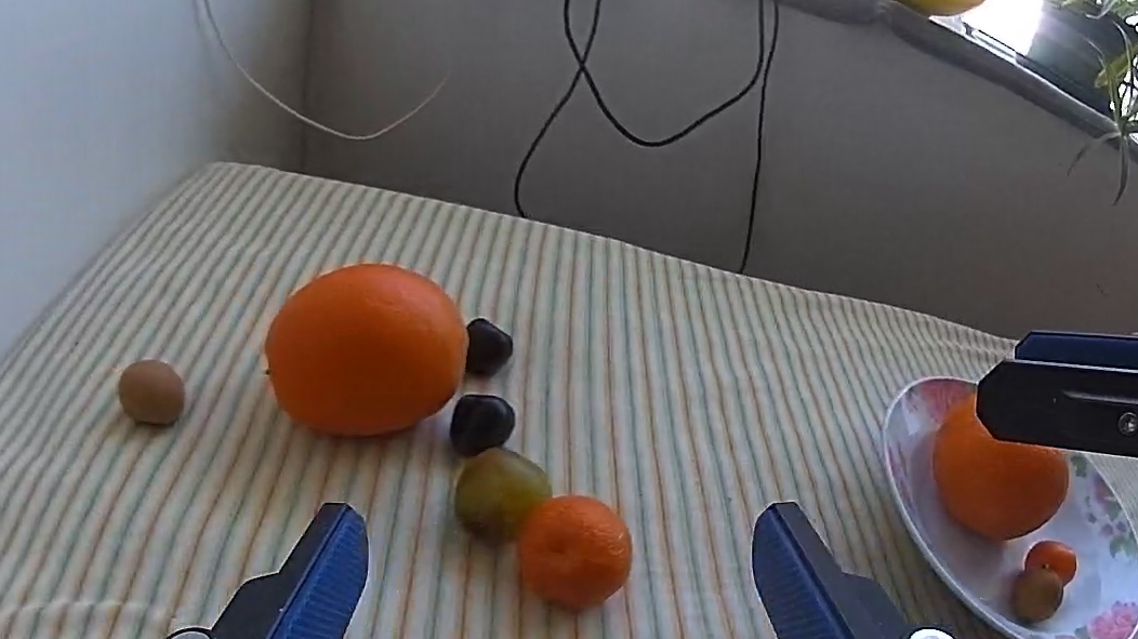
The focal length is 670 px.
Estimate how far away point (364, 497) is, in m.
0.226
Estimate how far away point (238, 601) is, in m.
0.081
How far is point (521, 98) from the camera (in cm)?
53.0
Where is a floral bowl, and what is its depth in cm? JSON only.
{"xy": [1099, 617], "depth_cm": 21.2}
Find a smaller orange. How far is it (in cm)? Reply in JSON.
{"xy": [576, 544], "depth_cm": 20.0}
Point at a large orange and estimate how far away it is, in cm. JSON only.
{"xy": [366, 348], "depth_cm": 22.3}
